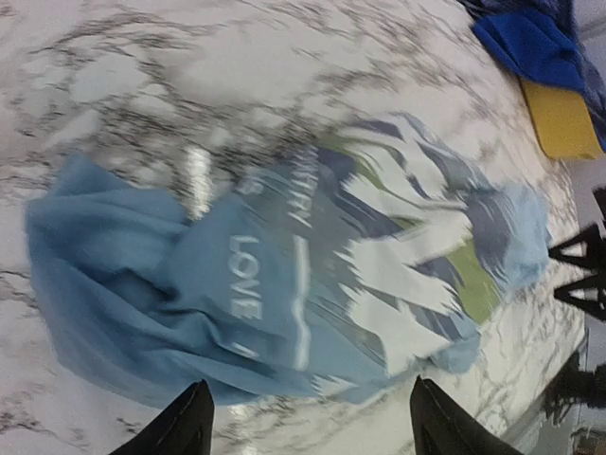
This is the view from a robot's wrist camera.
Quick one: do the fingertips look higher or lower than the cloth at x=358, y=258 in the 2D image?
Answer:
lower
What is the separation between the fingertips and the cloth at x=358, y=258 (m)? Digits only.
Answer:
0.101
